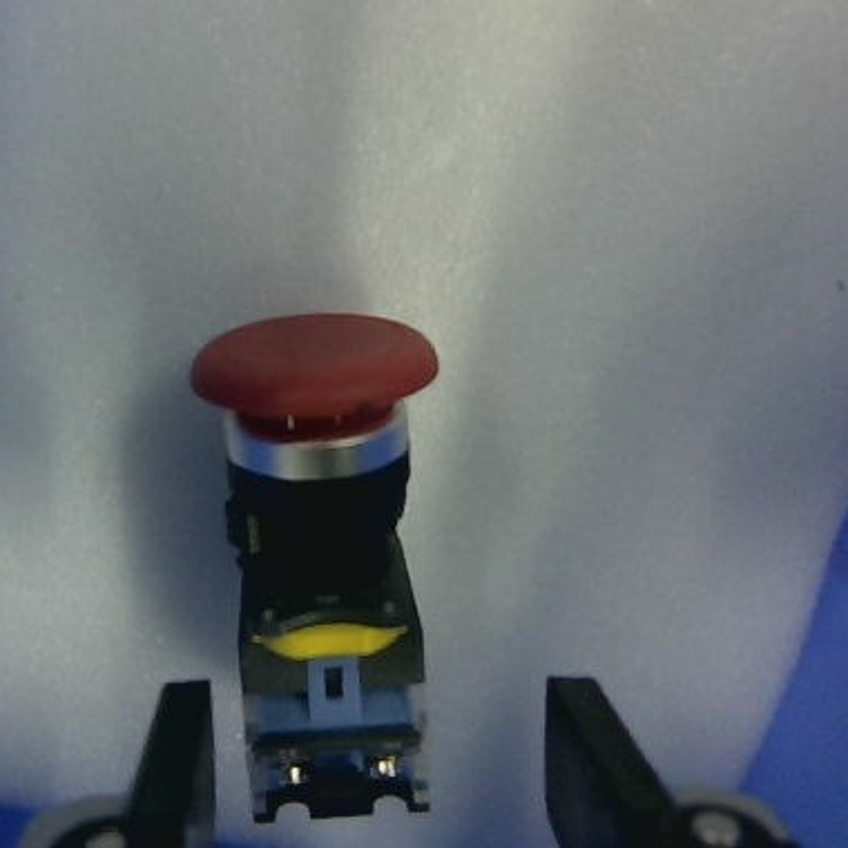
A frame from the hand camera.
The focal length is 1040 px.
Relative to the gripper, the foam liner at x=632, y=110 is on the right.
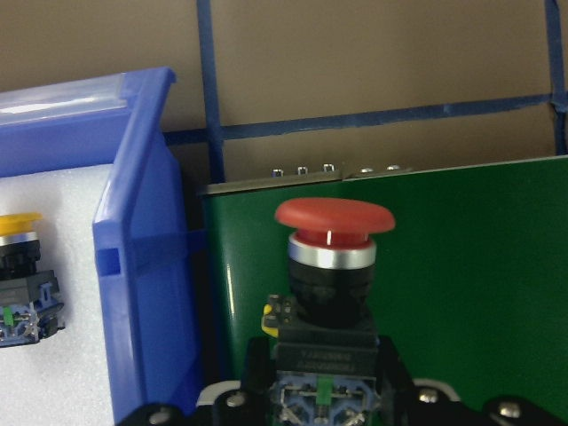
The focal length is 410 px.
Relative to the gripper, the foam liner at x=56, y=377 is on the left.
